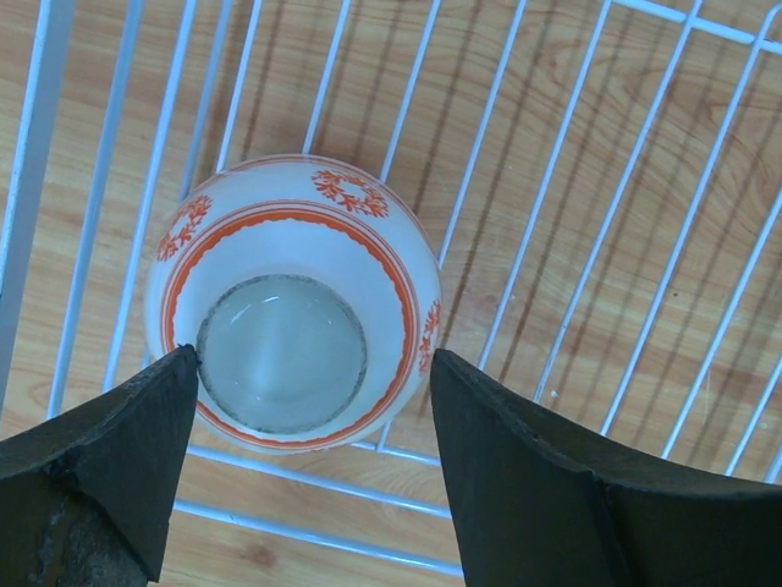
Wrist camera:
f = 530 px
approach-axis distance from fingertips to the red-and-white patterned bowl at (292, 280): 0.9 centimeters.
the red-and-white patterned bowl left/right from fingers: Left by 0.5 centimeters.
